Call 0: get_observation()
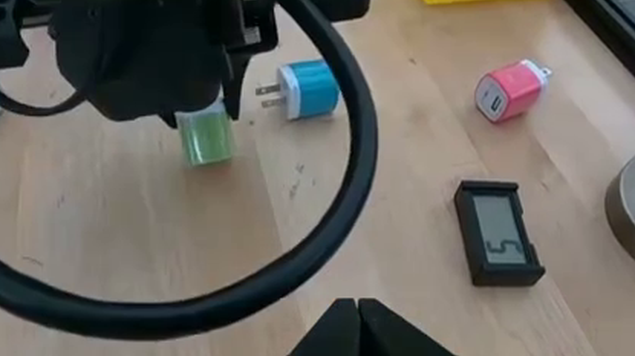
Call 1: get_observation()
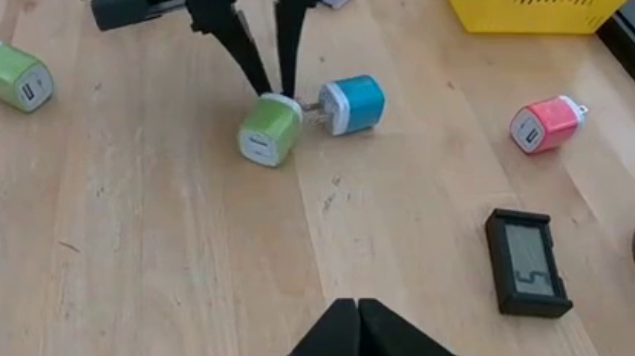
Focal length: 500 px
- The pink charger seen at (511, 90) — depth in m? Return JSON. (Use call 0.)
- {"value_m": 0.321}
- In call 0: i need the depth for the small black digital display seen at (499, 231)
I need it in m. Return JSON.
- {"value_m": 0.275}
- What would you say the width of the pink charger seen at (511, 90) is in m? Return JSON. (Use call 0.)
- {"value_m": 0.034}
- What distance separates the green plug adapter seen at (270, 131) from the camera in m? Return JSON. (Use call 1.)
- {"value_m": 0.295}
